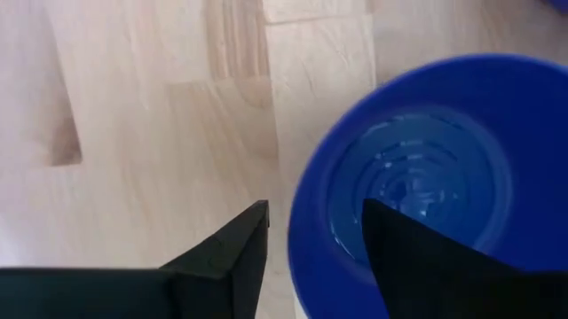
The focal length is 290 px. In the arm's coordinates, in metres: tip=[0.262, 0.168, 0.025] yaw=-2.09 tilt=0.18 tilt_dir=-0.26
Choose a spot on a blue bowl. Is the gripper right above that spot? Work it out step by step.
Blue bowl: at (445, 146)
Spot straight below the gripper: (310, 197)
Error right in the picture ≈ 0.059 m
Error up in the picture ≈ 0.022 m
Picture right, in the arm's axes = (cos(yaw), sin(yaw)) = (cos(-2.09), sin(-2.09)) = (-0.496, -0.868)
Picture up, in the arm's axes = (-sin(yaw), cos(yaw)) = (0.868, -0.496)
Move = error right * picture right + error up * picture up = 0.059 * (-0.496, -0.868) + 0.022 * (0.868, -0.496) = (-0.010, -0.062) m
Target = tip + move = (0.262, 0.168) + (-0.010, -0.062) = (0.252, 0.106) m
Distance to move = sqrt((-0.010)^2 + (-0.062)^2) = 0.063 m
Lined up (within 0.02 m)? 0.063 >= 0.02, so no
